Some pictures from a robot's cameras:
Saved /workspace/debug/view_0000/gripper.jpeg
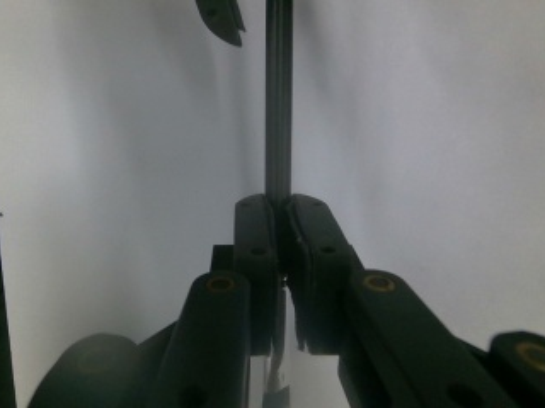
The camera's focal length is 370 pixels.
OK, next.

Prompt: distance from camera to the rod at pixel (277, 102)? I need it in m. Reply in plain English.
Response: Seen from the camera, the rod at pixel (277, 102) lies at a depth of 0.087 meters.

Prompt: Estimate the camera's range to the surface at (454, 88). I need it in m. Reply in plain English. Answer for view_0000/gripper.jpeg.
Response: The depth of the surface at (454, 88) is 0.156 meters.

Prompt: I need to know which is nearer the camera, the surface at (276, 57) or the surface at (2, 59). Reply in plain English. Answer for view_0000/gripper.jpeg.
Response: Of the surface at (276, 57) and the surface at (2, 59), the lower depth value goes to the surface at (276, 57).

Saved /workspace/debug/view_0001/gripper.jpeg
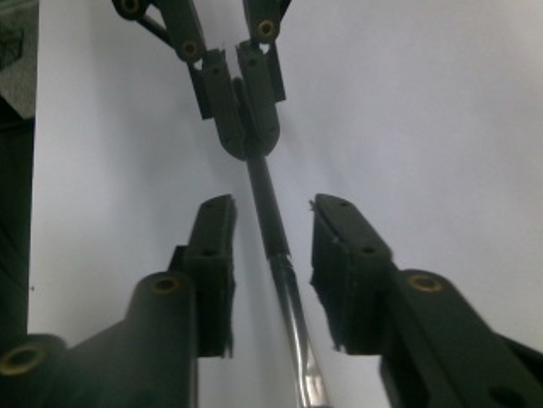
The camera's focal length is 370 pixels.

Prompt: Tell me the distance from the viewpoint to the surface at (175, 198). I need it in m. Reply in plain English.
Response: The distance from the camera to the surface at (175, 198) comes out to 0.189 meters.

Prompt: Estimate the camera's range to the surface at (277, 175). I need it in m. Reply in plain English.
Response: From where the picture was taken, the surface at (277, 175) is about 0.187 meters away.

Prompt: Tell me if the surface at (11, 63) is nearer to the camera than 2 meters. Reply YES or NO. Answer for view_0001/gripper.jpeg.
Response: YES

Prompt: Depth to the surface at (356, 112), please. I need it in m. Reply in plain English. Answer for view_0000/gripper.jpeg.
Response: From the lens, the surface at (356, 112) is about 0.156 meters away.

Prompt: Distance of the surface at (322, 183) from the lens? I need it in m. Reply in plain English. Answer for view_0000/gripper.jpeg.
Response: Looking through the camera, the surface at (322, 183) is about 0.156 meters away.

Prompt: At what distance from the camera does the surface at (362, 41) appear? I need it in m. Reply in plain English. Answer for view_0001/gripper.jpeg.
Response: The depth of the surface at (362, 41) is 0.203 meters.

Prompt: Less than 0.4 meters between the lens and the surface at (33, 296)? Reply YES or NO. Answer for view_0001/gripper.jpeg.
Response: YES

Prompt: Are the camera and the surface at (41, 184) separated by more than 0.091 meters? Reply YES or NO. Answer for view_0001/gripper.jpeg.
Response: YES

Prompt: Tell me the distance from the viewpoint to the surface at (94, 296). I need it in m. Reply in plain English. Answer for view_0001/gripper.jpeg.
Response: The depth at the surface at (94, 296) is 0.179 meters.

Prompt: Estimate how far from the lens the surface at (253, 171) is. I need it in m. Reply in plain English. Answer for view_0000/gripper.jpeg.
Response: Measured from the camera, the surface at (253, 171) is 0.156 meters away.

